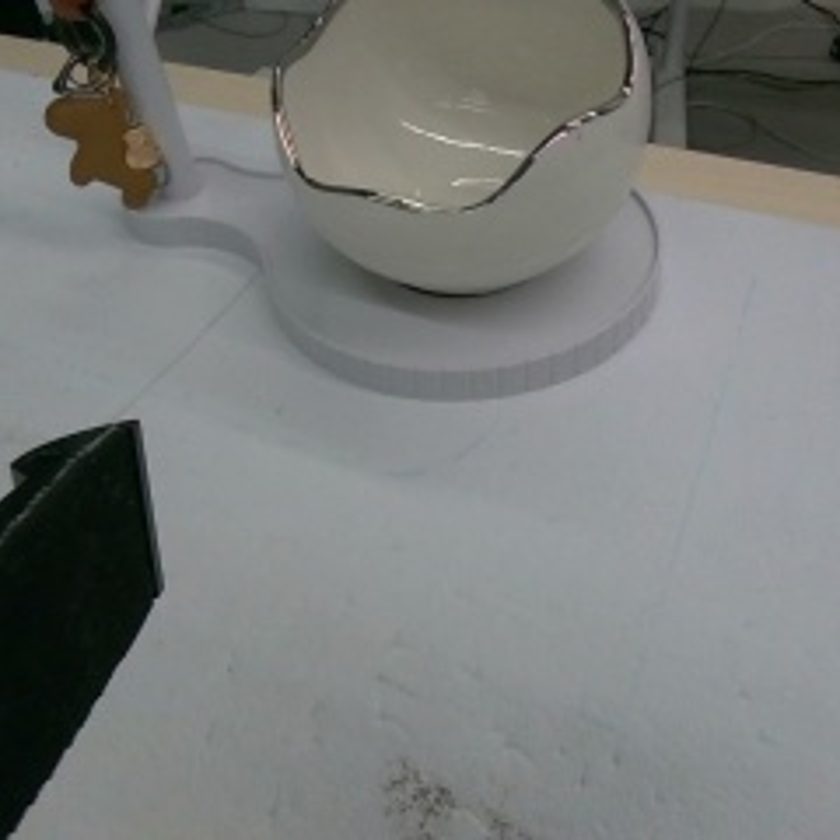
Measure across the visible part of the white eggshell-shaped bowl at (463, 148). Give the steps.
Real size ≈ 12.3 cm
Opposite edges: (278, 147), (638, 147)
Size in pixels = 638 - 278 = 360 px
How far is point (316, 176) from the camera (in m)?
0.264
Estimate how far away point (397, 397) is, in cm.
28.2
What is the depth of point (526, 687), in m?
0.207
